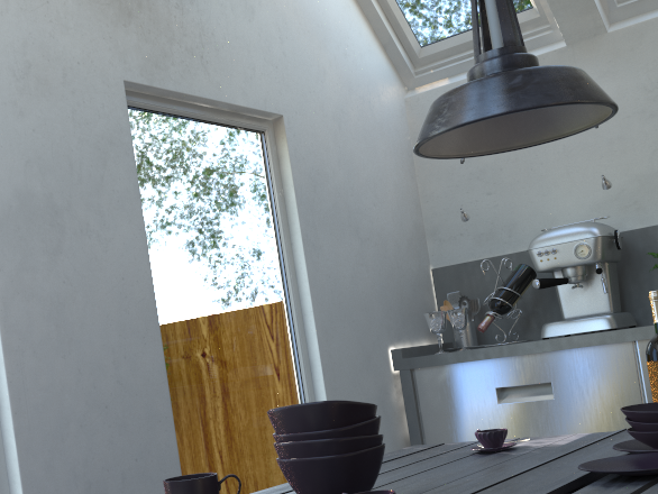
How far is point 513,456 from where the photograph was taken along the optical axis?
8.01 feet

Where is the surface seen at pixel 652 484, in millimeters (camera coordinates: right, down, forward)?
(561, 422, 1809)

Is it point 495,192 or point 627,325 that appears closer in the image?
point 627,325

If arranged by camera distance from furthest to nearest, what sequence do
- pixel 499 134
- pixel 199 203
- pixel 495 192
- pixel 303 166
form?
pixel 495 192 > pixel 303 166 > pixel 199 203 > pixel 499 134

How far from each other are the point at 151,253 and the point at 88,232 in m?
0.39

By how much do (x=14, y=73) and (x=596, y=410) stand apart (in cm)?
264

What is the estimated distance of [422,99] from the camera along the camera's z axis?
5.19 m

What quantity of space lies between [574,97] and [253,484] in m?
2.10

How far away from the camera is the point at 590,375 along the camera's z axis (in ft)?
13.7

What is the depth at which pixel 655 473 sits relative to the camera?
1.85 metres

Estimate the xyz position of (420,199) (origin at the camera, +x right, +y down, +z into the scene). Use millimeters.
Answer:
(455, -234, 5174)

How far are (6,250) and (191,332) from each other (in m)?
0.93

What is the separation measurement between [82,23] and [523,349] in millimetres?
2248

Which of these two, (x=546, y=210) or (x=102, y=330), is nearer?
(x=102, y=330)

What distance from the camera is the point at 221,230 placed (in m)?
3.80

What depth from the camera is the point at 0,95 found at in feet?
9.39

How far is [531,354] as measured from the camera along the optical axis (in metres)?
4.29

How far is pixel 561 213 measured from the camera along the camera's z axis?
481cm

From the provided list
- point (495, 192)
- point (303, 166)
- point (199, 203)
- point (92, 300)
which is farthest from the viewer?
point (495, 192)

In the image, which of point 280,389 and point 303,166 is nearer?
point 280,389

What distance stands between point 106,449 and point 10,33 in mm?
1303

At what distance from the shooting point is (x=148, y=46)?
3520 mm

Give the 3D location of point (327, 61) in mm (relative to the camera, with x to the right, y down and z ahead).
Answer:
(-9, -835, 4620)
